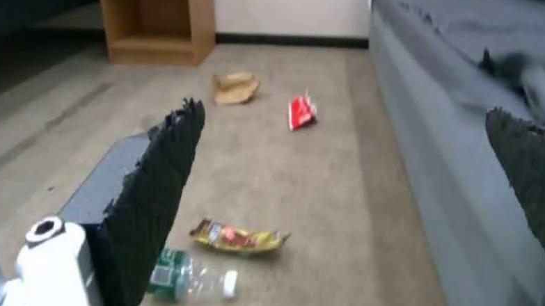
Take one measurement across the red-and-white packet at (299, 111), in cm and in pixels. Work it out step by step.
Real span ≈ 9.9 cm
Edge pixels: (288, 116), (315, 105)
Span in the image = √((315 − 288)² + (116 − 105)²) = 29 px
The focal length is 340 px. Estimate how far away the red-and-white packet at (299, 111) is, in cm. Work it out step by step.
Depth = focal length × real span ÷ span in the image = 340 × 9.9 ÷ 29 = 116.1 cm
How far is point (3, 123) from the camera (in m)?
1.054
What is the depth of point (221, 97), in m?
1.234
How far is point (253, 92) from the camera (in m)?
1.248
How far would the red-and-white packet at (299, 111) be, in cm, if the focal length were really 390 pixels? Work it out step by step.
Depth = focal length × real span ÷ span in the image = 390 × 9.9 ÷ 29 = 133.1 cm
